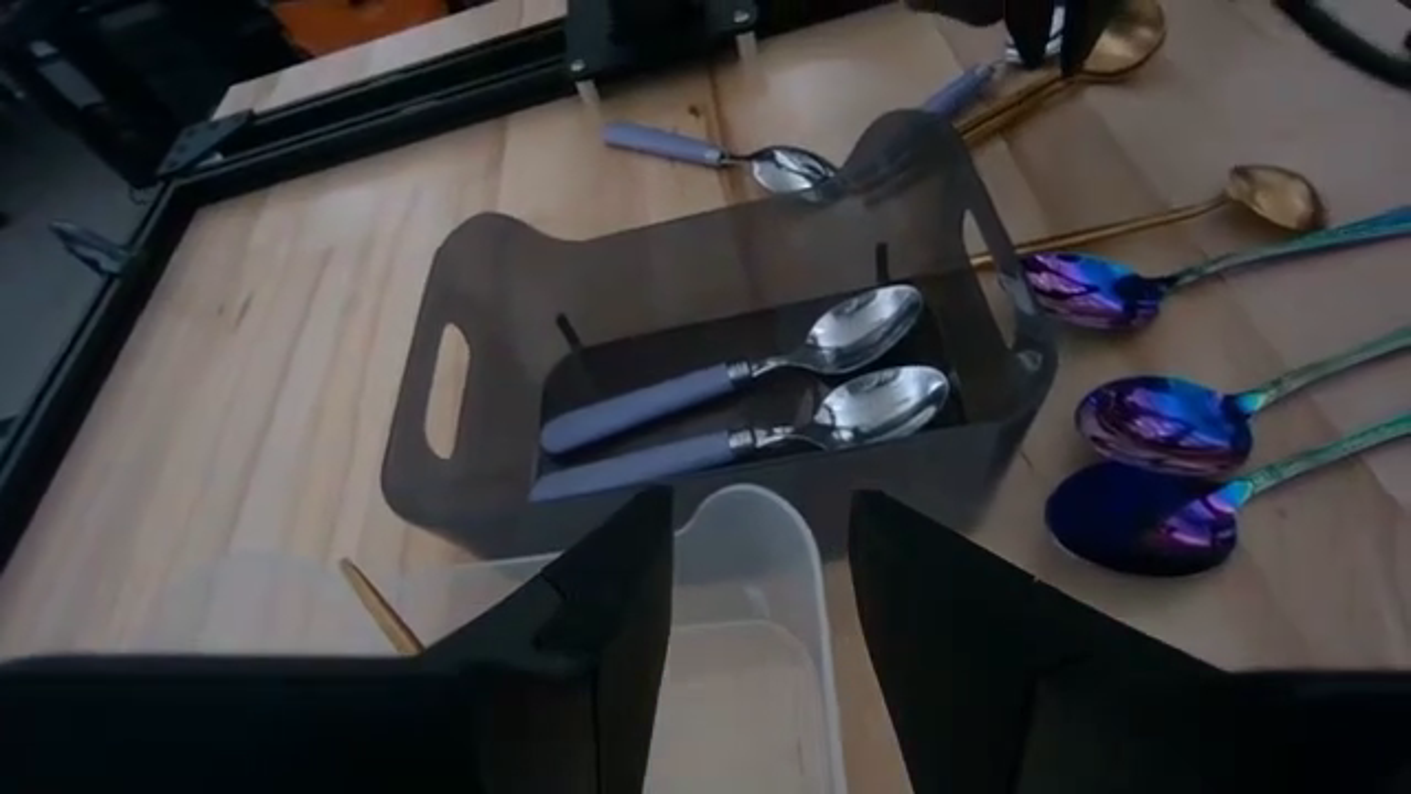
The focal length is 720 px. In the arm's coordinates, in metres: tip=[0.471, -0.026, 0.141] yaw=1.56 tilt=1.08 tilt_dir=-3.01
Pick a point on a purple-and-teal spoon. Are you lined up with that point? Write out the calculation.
Purple-and-teal spoon: at (1158, 422)
Going straight down, the gripper lands at: (862, 760)
Offset right in the picture ≈ 0.108 m
Offset up in the picture ≈ 0.084 m
Picture right, in the arm's axes = (cos(yaw), sin(yaw)) = (cos(1.56), sin(1.56)) = (0.011, 1.000)
Picture up, in the arm's axes = (-sin(yaw), cos(yaw)) = (-1.000, 0.011)
Move = offset right × picture right + offset up × picture up = 0.108 × (0.011, 1.000) + 0.084 × (-1.000, 0.011) = (-0.083, 0.109) m
New position = tip + move = (0.471, -0.026) + (-0.083, 0.109) = (0.388, 0.083) m
Distance to move = √((-0.083)² + 0.109²) = 0.137 m
Lined up (within 0.02 m)? 0.137 ≥ 0.02, so no
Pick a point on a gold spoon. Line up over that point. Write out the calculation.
Gold spoon: at (1266, 188)
Going straight down, the gripper lands at: (862, 760)
Offset right in the picture ≈ 0.189 m
Offset up in the picture ≈ 0.191 m
Picture right, in the arm's axes = (cos(yaw), sin(yaw)) = (cos(1.56), sin(1.56)) = (0.011, 1.000)
Picture up, in the arm's axes = (-sin(yaw), cos(yaw)) = (-1.000, 0.011)
Move = offset right × picture right + offset up × picture up = 0.189 × (0.011, 1.000) + 0.191 × (-1.000, 0.011) = (-0.189, 0.191) m
New position = tip + move = (0.471, -0.026) + (-0.189, 0.191) = (0.282, 0.165) m
Distance to move = √((-0.189)² + 0.191²) = 0.269 m
Already lined up (within 0.02 m)? 0.269 ≥ 0.02, so no
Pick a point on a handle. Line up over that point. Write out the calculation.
Handle: at (600, 420)
Going straight down, the gripper lands at: (862, 760)
Offset right in the picture ≈ -0.088 m
Offset up in the picture ≈ 0.132 m
Picture right, in the arm's axes = (cos(yaw), sin(yaw)) = (cos(1.56), sin(1.56)) = (0.011, 1.000)
Picture up, in the arm's axes = (-sin(yaw), cos(yaw)) = (-1.000, 0.011)
Move = offset right × picture right + offset up × picture up = -0.088 × (0.011, 1.000) + 0.132 × (-1.000, 0.011) = (-0.133, -0.087) m
New position = tip + move = (0.471, -0.026) + (-0.133, -0.087) = (0.338, -0.113) m
Distance to move = √((-0.133)² + (-0.087)²) = 0.159 m
Already lined up (within 0.02 m)? 0.159 ≥ 0.02, so no
